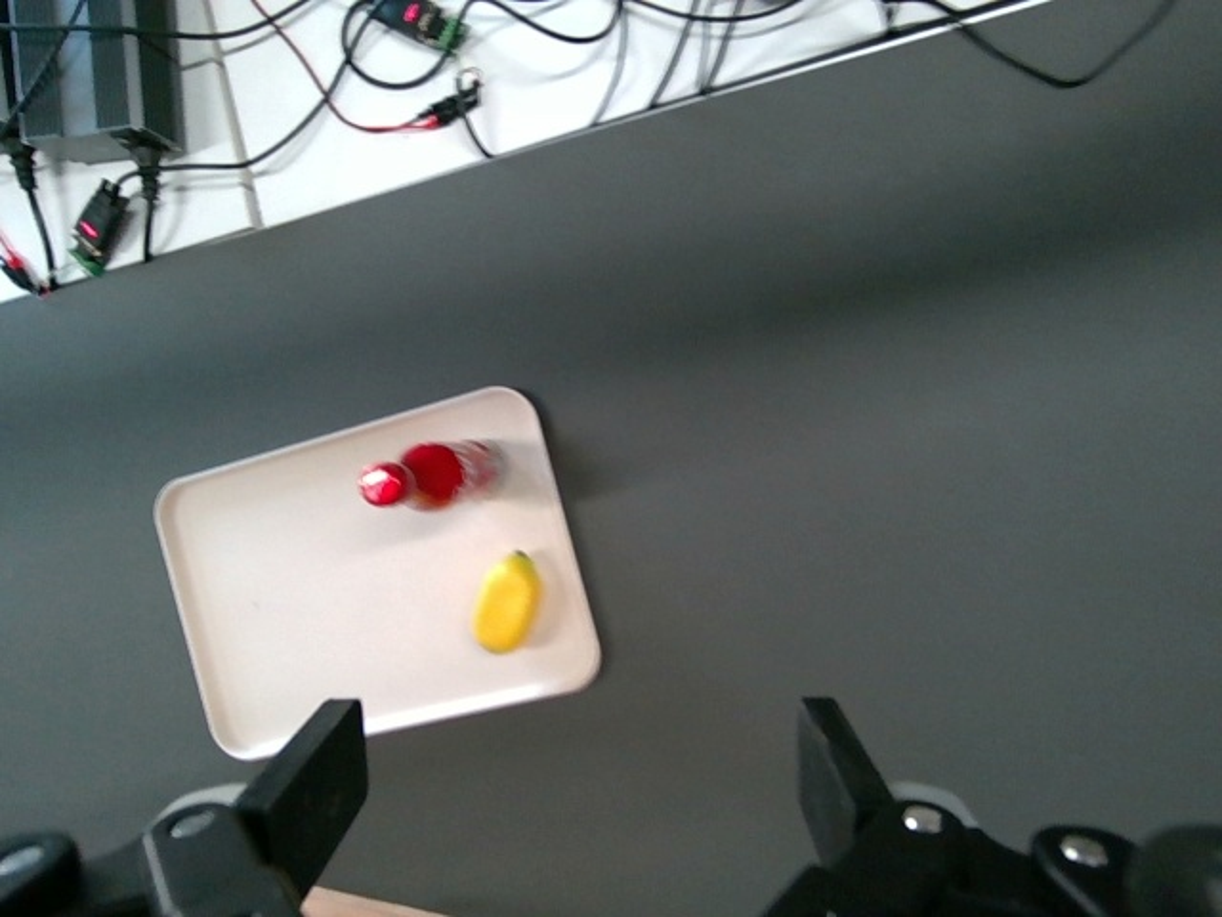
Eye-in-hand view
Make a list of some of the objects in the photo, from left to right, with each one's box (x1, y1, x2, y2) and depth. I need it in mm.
1. white plastic tray: [155, 388, 600, 758]; 657 mm
2. red bottle: [359, 441, 502, 510]; 484 mm

